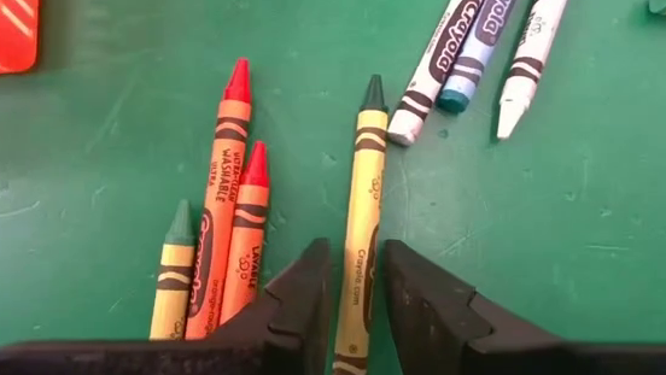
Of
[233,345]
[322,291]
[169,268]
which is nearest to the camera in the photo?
[233,345]

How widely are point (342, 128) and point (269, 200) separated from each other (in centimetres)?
3.0

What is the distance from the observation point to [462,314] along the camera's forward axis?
2.59 inches

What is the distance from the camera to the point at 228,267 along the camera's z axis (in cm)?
10.2

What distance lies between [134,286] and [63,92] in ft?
0.210

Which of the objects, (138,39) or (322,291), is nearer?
(322,291)

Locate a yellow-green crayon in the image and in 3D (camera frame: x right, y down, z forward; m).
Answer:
[358,224], at (0.007, 0.010, 0.105)

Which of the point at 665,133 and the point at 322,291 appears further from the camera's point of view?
the point at 665,133

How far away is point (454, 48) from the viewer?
0.112 metres

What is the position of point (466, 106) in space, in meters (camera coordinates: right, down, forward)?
(0.038, -0.023, 0.111)

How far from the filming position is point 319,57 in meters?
0.119

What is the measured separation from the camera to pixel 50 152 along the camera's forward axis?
115 mm

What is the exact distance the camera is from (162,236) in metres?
0.111

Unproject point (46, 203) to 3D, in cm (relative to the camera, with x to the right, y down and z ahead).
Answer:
(-8.5, 0.5, 11.3)

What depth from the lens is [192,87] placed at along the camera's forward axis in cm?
11.8

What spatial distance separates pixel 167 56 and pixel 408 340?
10.6 cm

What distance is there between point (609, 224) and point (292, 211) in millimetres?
90

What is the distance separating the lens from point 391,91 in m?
0.118
